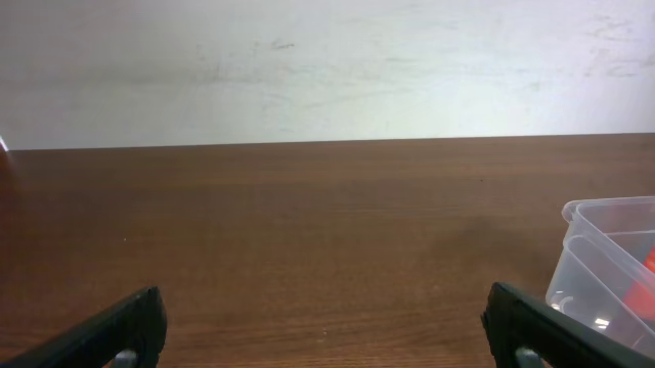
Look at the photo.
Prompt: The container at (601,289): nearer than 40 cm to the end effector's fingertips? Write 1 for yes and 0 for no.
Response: 1

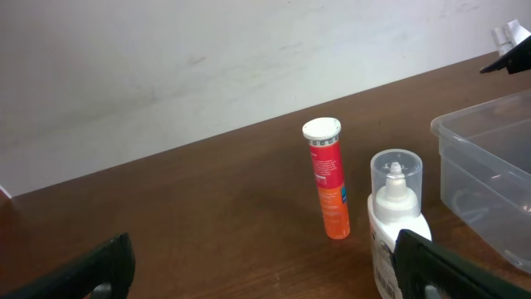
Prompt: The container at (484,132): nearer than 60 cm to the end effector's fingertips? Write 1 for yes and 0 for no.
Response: 1

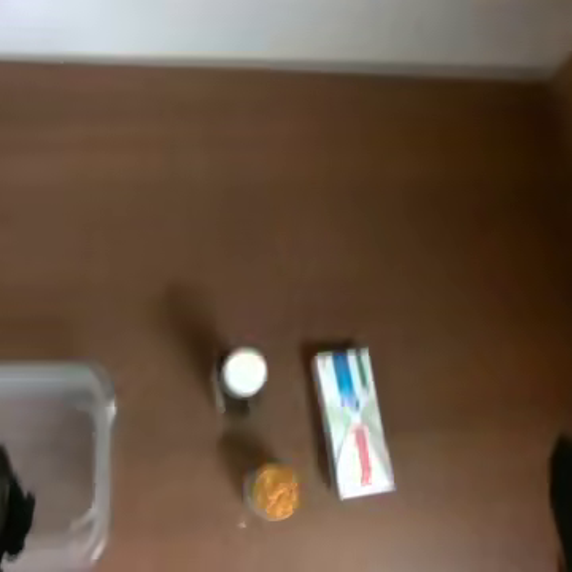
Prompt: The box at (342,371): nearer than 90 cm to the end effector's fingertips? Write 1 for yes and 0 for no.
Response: 1

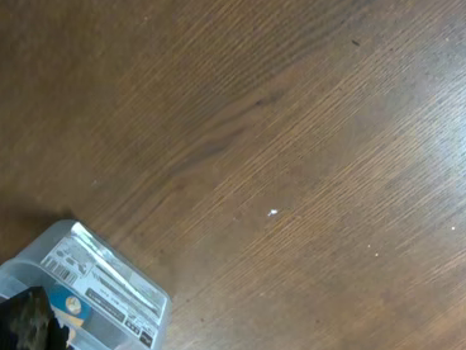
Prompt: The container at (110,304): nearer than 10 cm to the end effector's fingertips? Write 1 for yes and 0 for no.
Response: 0

